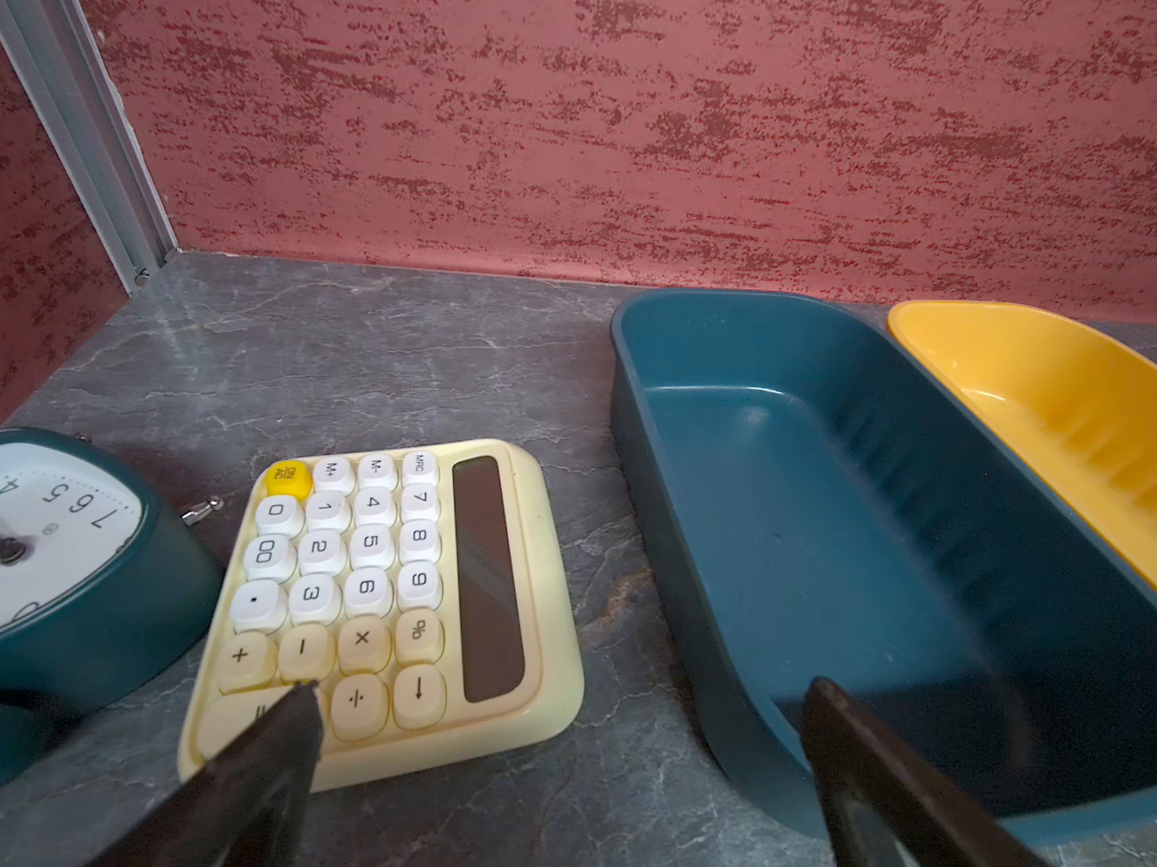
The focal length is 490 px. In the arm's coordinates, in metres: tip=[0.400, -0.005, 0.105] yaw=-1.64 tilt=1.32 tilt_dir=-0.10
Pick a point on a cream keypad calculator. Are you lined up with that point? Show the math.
Cream keypad calculator: at (395, 591)
Spot straight below the gripper: (527, 827)
Error right in the picture ≈ -0.054 m
Error up in the picture ≈ 0.062 m
Picture right, in the arm's axes = (cos(yaw), sin(yaw)) = (cos(-1.64), sin(-1.64)) = (-0.069, -0.998)
Picture up, in the arm's axes = (-sin(yaw), cos(yaw)) = (0.998, -0.069)
Move = error right * picture right + error up * picture up = -0.054 * (-0.069, -0.998) + 0.062 * (0.998, -0.069) = (0.066, 0.050) m
New position = tip + move = (0.400, -0.005) + (0.066, 0.050) = (0.466, 0.045) m
Length of the move = sqrt(0.066^2 + 0.050^2) = 0.083 m
Lined up (within 0.02 m)? 0.083 >= 0.02, so no
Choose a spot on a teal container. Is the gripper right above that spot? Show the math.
Teal container: at (867, 552)
Spot straight below the gripper: (527, 827)
Error right in the picture ≈ 0.164 m
Error up in the picture ≈ 0.107 m
Picture right, in the arm's axes = (cos(yaw), sin(yaw)) = (cos(-1.64), sin(-1.64)) = (-0.069, -0.998)
Picture up, in the arm's axes = (-sin(yaw), cos(yaw)) = (0.998, -0.069)
Move = error right * picture right + error up * picture up = 0.164 * (-0.069, -0.998) + 0.107 * (0.998, -0.069) = (0.095, -0.171) m
New position = tip + move = (0.400, -0.005) + (0.095, -0.171) = (0.495, -0.176) m
Length of the move = sqrt(0.095^2 + (-0.171)^2) = 0.196 m
Lined up (within 0.02 m)? 0.196 >= 0.02, so no
